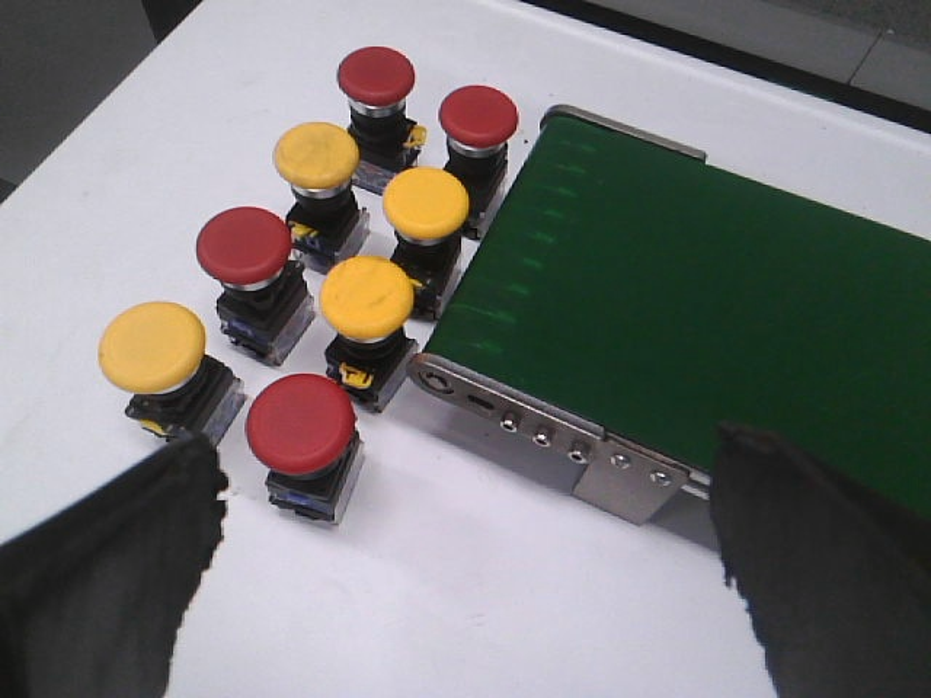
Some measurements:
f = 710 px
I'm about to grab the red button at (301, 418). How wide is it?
37mm.
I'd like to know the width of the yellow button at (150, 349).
37mm.
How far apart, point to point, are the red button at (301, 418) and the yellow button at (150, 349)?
64mm.
